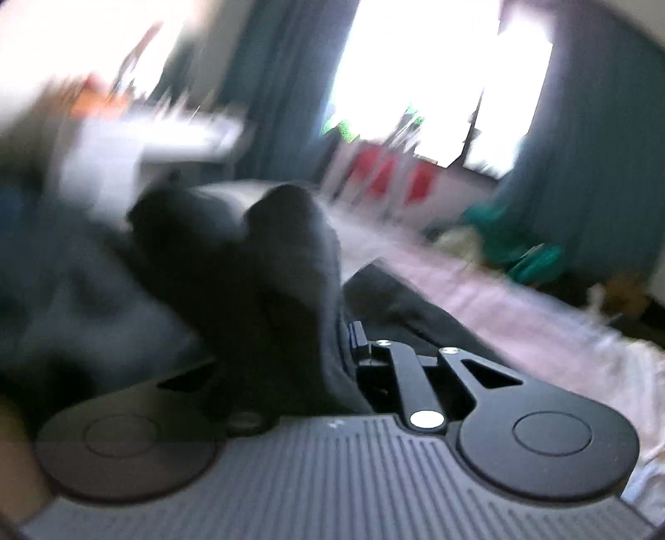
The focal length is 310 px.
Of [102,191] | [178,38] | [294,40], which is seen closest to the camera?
[102,191]

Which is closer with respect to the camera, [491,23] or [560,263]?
[560,263]

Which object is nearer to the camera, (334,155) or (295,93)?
(334,155)

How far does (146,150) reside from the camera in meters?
1.141

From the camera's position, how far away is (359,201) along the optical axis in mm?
1457

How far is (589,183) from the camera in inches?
52.05

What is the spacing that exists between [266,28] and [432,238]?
1.845 meters

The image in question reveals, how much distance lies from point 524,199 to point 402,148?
2.821ft

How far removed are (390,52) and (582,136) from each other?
53.25 inches

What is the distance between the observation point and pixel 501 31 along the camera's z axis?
144.3 centimetres

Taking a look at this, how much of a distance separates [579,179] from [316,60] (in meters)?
1.762

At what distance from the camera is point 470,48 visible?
1.562m

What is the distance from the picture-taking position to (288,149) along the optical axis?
1.873 meters

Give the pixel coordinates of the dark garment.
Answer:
[266, 283]

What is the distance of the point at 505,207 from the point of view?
1.547 m

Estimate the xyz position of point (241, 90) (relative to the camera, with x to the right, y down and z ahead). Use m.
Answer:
(-0.688, -1.219, 1.872)

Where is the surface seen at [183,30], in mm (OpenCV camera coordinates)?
(-921, -1384, 1282)

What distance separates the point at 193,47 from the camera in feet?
4.608
